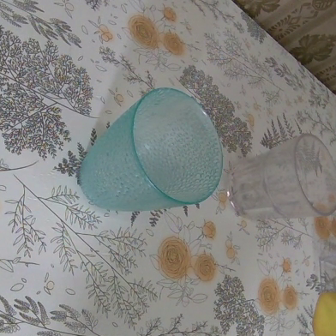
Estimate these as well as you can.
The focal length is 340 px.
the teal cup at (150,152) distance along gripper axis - 20cm.
